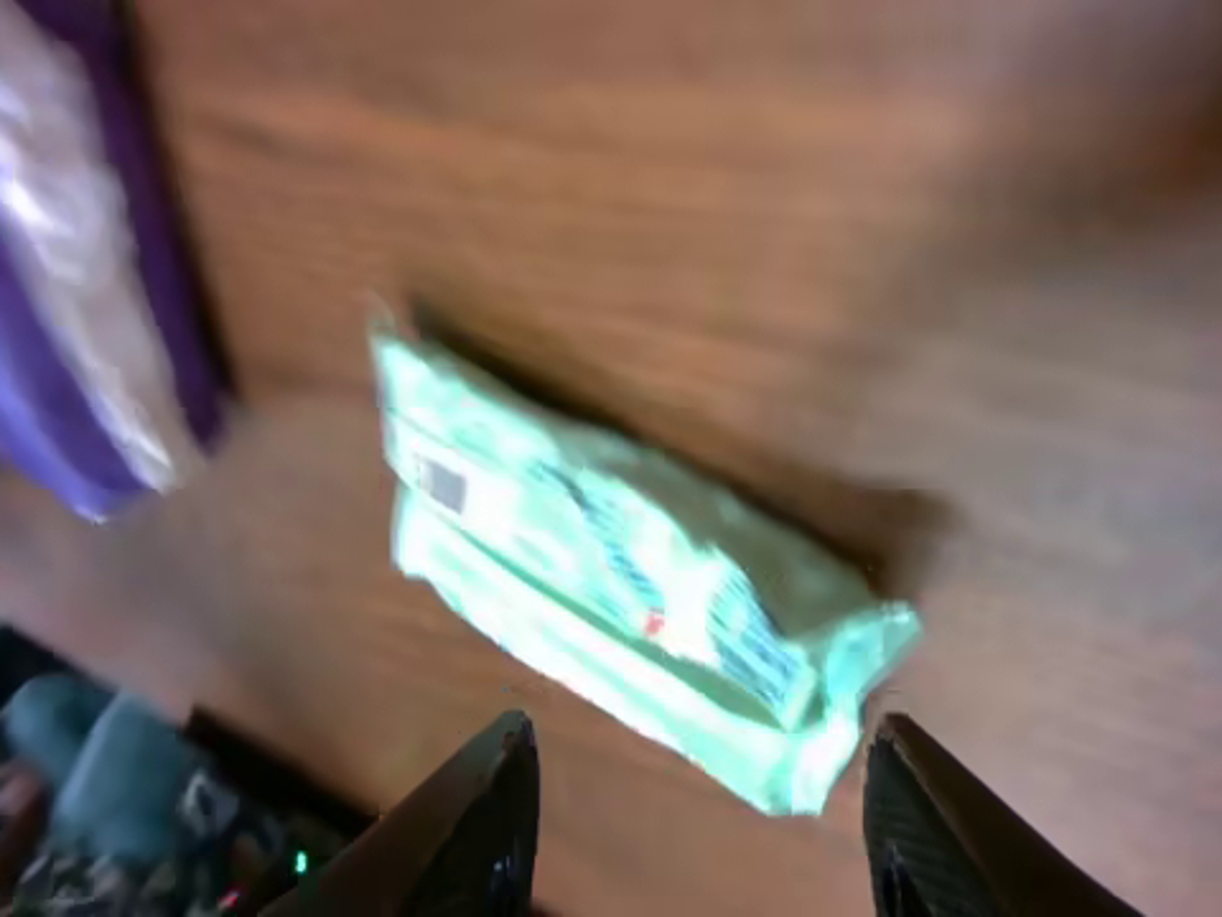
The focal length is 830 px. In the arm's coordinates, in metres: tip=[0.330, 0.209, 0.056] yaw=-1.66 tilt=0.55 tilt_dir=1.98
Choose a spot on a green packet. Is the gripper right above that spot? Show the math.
Green packet: pixel (617, 587)
Where the gripper would land: (887, 439)
Offset right in the picture ≈ -0.041 m
Offset up in the picture ≈ -0.035 m
Picture right, in the arm's axes = (cos(yaw), sin(yaw)) = (cos(-1.66), sin(-1.66)) = (-0.089, -0.996)
Picture up, in the arm's axes = (-sin(yaw), cos(yaw)) = (0.996, -0.089)
Move = offset right * picture right + offset up * picture up = -0.041 * (-0.089, -0.996) + (-0.035) * (0.996, -0.089) = (-0.031, 0.044) m
New position = tip + move = (0.330, 0.209) + (-0.031, 0.044) = (0.299, 0.253) m
Distance to move = sqrt((-0.031)^2 + 0.044^2) = 0.054 m
Lined up (within 0.02 m)? 0.054 >= 0.02, so no
